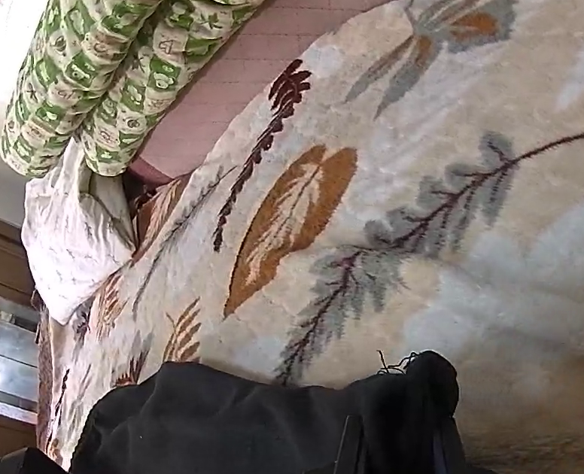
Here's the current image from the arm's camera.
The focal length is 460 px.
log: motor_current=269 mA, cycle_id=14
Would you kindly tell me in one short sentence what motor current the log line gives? The log line gives a motor current of 269 mA.
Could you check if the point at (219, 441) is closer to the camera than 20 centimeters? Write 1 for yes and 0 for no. 0
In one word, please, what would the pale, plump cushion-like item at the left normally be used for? Sleeping
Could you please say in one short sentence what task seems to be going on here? Someone or something seems to be handling black fabric on a bed, perhaps to fold it.
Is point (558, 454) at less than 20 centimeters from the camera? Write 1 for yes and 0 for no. 1
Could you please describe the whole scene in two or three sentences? The view looks across a soft, cream-coloured cover decorated with brown, grey and dark red leaves. Rolled green and white bedding and a pale, pillow-like item lie towards the upper left. A piece of black fabric fills much of the bottom edge.
